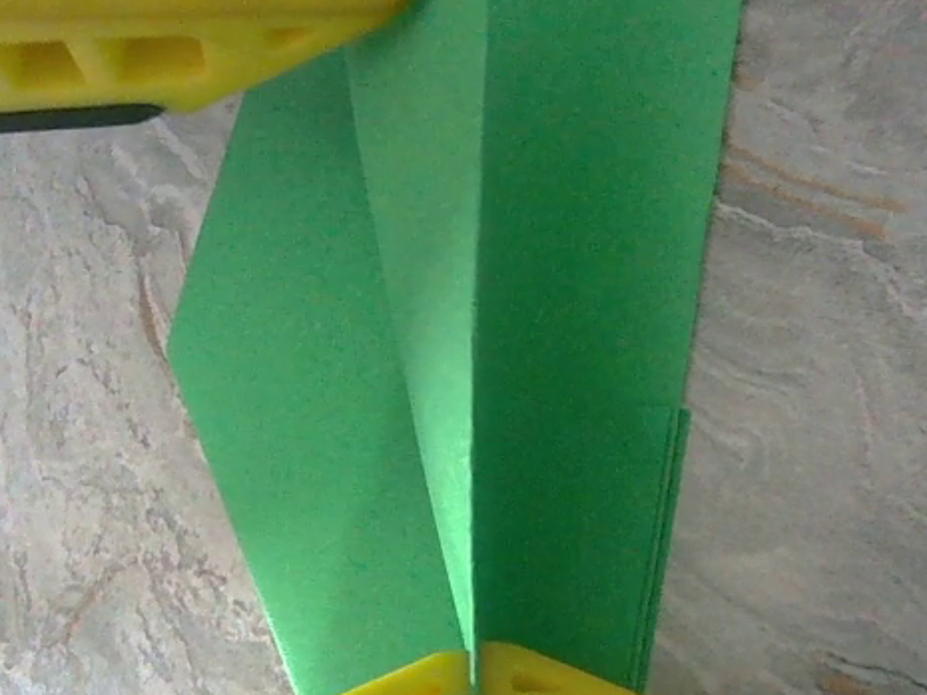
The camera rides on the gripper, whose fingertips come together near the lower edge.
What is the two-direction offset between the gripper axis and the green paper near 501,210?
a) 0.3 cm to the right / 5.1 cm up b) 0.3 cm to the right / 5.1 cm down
a)

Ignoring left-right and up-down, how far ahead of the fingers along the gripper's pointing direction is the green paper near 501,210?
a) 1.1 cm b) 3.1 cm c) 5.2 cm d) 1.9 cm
b)

